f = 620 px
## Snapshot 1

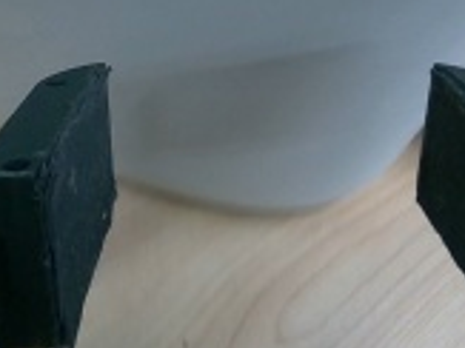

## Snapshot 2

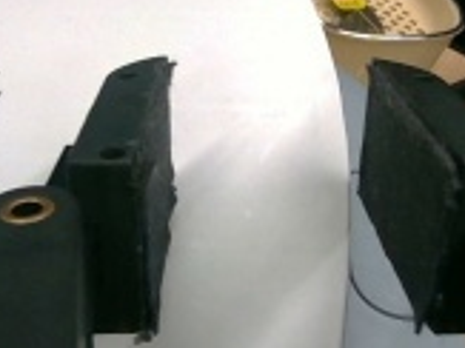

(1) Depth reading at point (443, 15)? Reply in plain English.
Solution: Seen from the camera, point (443, 15) lies at a depth of 19.2 inches.
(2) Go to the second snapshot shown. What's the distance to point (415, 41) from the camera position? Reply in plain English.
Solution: The distance between the lens and point (415, 41) is 17.2 inches.
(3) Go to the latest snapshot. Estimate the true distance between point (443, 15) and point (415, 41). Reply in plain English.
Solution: As the crow flies, point (443, 15) to point (415, 41) is 2.9 inches.
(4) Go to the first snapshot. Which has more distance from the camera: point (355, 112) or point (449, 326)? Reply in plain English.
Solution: Between point (449, 326) and point (355, 112), the object deeper in the scene is point (449, 326).
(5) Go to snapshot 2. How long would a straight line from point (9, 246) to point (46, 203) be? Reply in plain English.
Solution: From point (9, 246) to point (46, 203) it is 0.3 inches.
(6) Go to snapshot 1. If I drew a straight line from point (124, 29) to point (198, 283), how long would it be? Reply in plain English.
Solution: Point (124, 29) and point (198, 283) sit about 3.3 inches from each other.
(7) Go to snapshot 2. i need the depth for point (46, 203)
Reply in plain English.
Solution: Looking through the camera, point (46, 203) is about 3.0 inches away.
